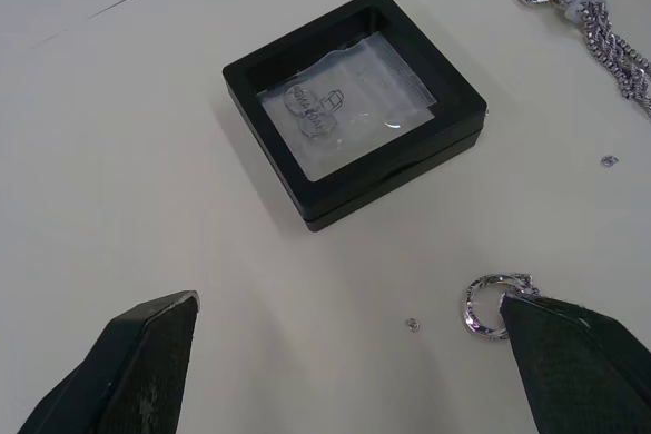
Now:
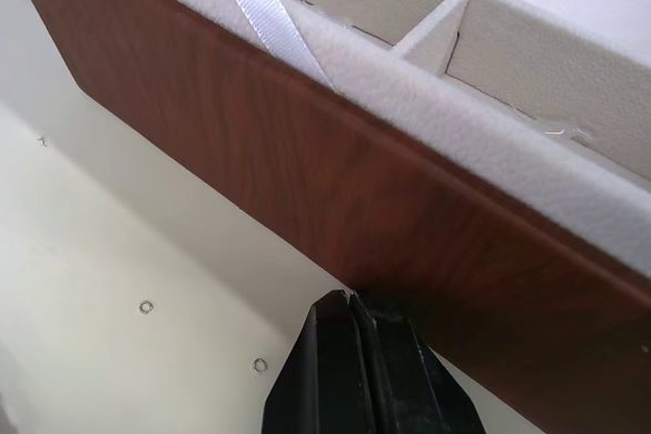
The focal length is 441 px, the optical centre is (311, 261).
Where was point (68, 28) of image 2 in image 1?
out of view
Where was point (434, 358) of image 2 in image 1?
on the gripper
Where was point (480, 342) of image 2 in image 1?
on the gripper
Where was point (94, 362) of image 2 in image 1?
out of view
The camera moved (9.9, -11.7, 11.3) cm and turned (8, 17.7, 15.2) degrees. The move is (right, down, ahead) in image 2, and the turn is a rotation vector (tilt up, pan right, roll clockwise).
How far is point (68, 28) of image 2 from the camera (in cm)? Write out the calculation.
Same point in image 1: out of view, so can't triangulate
Depth by eye ≈ 10.3 cm
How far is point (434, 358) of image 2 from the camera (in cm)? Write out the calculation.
Same point in image 1: it moves with the camera, so can't triangulate
Depth by eye ≈ 7.2 cm
